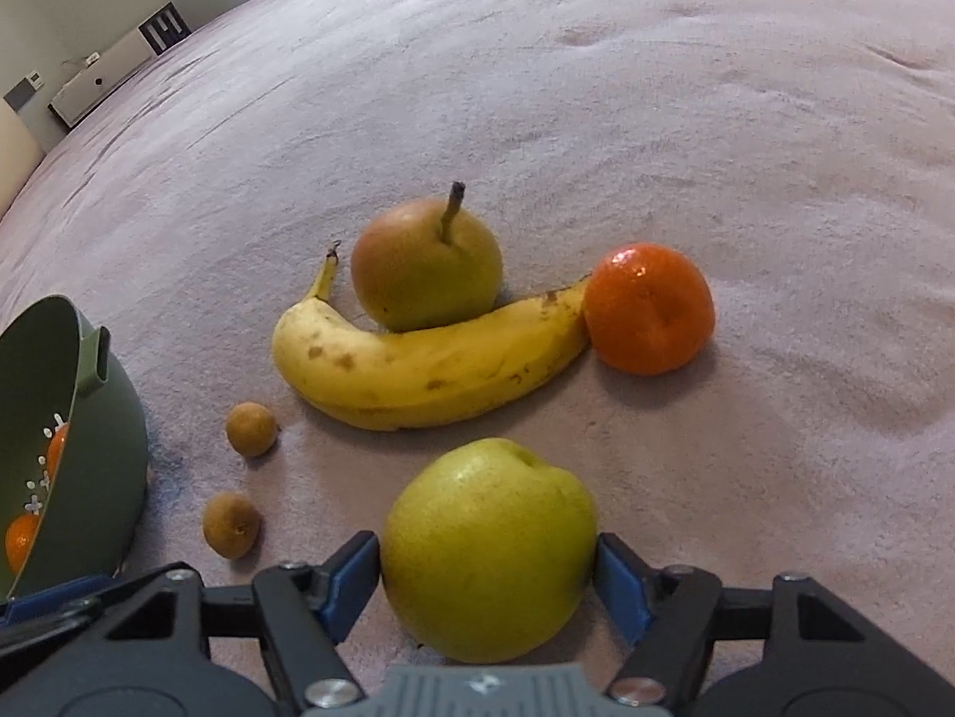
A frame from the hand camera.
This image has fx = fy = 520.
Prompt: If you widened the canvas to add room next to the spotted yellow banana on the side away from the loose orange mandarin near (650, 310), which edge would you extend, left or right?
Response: left

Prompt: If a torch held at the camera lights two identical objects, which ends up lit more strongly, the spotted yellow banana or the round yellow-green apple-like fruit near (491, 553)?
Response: the round yellow-green apple-like fruit

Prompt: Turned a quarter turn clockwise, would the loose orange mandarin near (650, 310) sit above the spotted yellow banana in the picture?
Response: no

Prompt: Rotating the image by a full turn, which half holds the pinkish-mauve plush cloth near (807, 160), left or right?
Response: right

